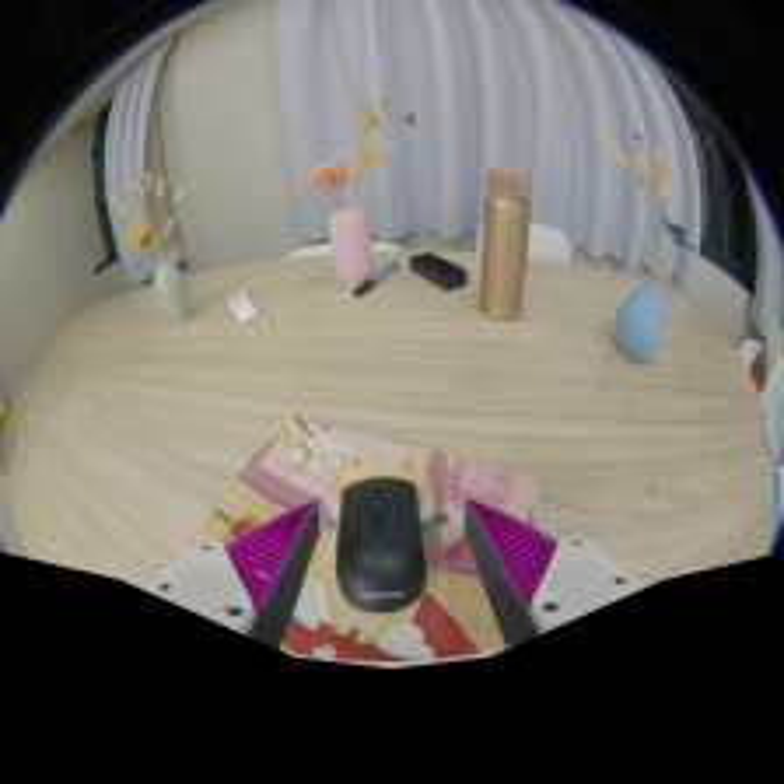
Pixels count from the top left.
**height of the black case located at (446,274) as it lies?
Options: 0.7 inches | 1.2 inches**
1.2 inches

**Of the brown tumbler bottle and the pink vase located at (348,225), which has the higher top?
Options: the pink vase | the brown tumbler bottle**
the brown tumbler bottle

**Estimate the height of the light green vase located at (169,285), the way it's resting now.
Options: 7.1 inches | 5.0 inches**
5.0 inches

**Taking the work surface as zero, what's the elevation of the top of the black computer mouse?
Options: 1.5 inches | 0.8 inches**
1.5 inches

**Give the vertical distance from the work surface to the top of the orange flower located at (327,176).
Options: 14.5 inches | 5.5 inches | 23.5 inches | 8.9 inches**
8.9 inches

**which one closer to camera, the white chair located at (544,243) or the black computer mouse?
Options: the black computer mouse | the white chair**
the black computer mouse

